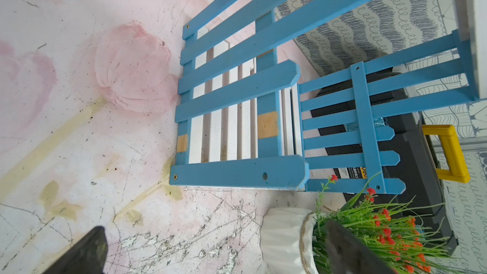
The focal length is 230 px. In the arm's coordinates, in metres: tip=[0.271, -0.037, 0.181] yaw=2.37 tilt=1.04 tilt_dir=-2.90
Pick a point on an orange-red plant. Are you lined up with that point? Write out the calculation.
Orange-red plant: at (381, 235)
Where the gripper would land, going straight down: (97, 217)
Gap right in the picture ≈ 0.277 m
Gap up in the picture ≈ -0.024 m
Picture right, in the arm's axes = (cos(yaw), sin(yaw)) = (cos(2.37), sin(2.37)) = (-0.717, 0.697)
Picture up, in the arm's axes = (-sin(yaw), cos(yaw)) = (-0.697, -0.717)
Move = gap right × picture right + gap up × picture up = 0.277 × (-0.717, 0.697) + (-0.024) × (-0.697, -0.717) = (-0.182, 0.210) m
Goal = tip + move = (0.271, -0.037) + (-0.182, 0.210) = (0.089, 0.173) m
Length of the move = √((-0.182)² + 0.210²) = 0.278 m
Lined up (within 0.02 m)? 0.278 ≥ 0.02, so no
